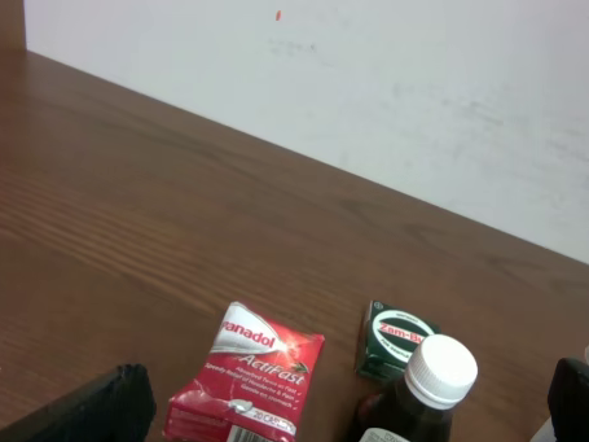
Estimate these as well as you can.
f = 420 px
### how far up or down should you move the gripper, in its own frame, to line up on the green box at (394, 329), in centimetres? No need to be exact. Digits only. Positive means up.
-14

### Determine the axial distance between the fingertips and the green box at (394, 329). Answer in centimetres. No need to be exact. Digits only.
20

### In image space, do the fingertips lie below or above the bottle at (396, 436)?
above

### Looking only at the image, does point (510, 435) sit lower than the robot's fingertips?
yes

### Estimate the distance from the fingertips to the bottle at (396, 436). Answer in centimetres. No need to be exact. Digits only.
13

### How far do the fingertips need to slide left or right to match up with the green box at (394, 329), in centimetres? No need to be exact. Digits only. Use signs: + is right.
+4

